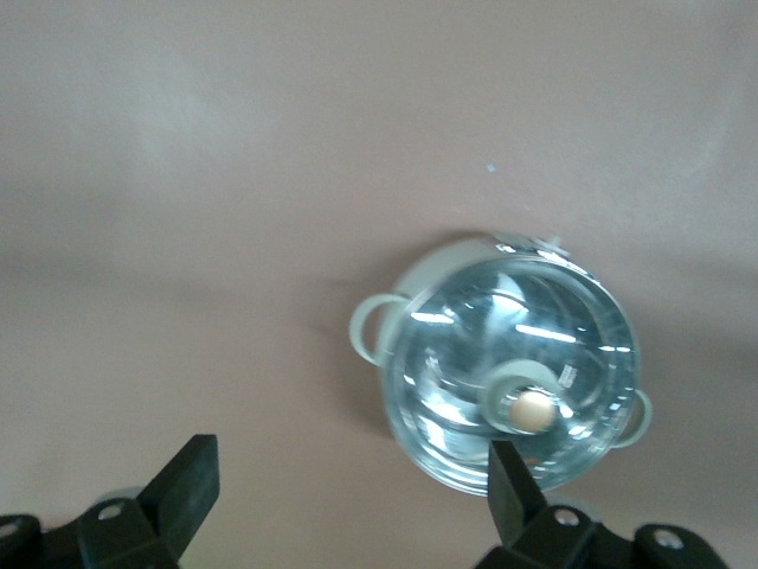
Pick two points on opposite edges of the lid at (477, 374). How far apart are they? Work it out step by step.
Physical span ~ 23.5 cm
Opposite edges: (384, 383), (636, 361)
Span in pixels = sqrt((636 - 384)**2 + (383 - 361)**2) = 253 px
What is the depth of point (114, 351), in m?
0.558
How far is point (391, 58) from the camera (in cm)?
49.4
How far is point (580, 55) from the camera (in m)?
0.495
